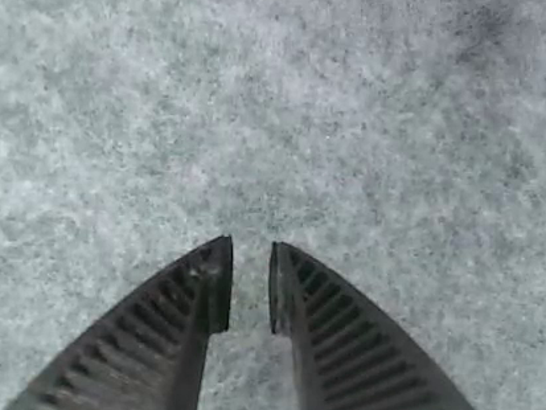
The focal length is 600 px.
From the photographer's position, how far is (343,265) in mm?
211

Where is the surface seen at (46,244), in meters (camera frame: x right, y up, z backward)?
(-0.072, -0.012, -0.195)

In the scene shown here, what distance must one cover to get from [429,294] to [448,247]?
1.8cm

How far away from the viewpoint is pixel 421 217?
8.49 inches

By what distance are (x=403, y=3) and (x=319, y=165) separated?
6.8 cm

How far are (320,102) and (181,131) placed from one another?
4.9 centimetres

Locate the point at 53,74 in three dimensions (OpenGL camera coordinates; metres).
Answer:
(-0.072, 0.043, -0.195)

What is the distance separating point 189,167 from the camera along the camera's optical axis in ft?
0.660

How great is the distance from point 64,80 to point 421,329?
0.149 meters

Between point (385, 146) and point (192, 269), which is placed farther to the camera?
point (385, 146)

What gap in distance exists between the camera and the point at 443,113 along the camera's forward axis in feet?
0.712

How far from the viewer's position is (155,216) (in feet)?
0.653

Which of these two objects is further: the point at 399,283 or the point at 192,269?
the point at 399,283

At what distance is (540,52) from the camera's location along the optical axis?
8.80 inches

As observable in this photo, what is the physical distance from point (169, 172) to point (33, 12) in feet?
0.226

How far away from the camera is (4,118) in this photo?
193mm

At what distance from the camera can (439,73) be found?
8.53 inches

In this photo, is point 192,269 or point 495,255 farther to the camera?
point 495,255

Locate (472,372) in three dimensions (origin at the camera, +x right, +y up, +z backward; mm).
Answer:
(71, -59, -219)

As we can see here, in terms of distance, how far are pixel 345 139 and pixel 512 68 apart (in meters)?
0.071

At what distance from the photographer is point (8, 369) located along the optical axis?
19.3 cm
